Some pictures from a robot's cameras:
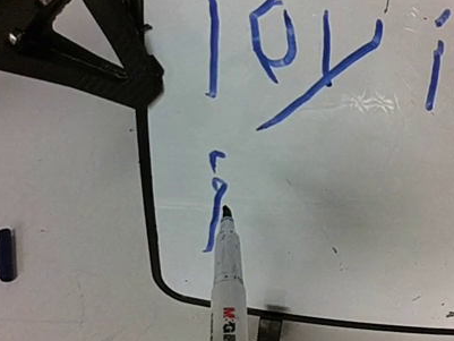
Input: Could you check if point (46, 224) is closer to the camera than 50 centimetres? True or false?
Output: True.
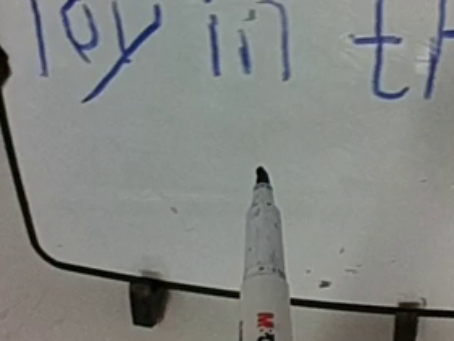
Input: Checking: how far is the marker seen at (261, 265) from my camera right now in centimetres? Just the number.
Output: 11.1
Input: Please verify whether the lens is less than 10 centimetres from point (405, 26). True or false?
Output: False.
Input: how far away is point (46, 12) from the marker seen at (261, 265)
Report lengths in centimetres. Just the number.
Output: 19.7
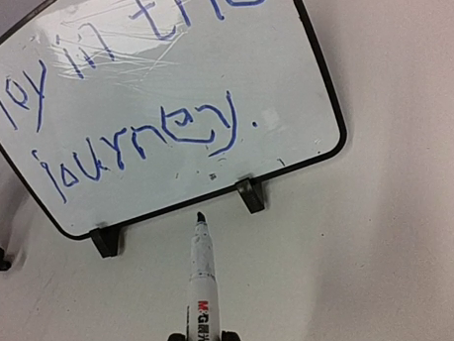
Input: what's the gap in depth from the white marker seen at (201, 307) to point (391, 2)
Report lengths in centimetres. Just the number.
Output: 26.1
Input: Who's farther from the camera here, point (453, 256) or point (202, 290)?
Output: point (453, 256)
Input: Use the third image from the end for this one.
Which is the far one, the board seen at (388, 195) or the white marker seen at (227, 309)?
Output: board
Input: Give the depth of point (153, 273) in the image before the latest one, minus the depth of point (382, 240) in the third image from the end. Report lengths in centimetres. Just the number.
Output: 14.6
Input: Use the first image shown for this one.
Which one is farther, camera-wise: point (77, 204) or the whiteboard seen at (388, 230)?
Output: point (77, 204)
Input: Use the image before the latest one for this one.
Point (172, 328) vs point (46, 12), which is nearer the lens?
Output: point (46, 12)
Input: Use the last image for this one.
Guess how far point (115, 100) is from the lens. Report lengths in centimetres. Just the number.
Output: 25.2
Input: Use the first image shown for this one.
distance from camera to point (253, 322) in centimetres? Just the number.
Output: 24.0
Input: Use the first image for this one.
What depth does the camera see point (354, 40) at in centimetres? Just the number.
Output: 14.7
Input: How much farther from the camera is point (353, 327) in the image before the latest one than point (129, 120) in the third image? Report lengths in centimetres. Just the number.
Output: 7.1
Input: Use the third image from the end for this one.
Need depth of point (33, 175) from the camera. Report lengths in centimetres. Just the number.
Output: 32.9
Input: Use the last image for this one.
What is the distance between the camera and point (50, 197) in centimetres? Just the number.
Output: 31.3
